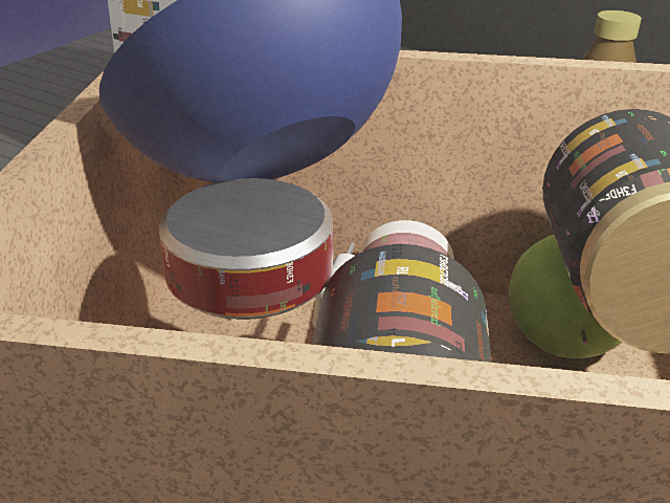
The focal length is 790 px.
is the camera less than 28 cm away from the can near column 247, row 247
no
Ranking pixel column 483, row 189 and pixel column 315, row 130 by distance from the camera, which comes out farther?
Pixel column 483, row 189 sits farther back.
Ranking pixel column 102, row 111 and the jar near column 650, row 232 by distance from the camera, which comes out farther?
Pixel column 102, row 111.
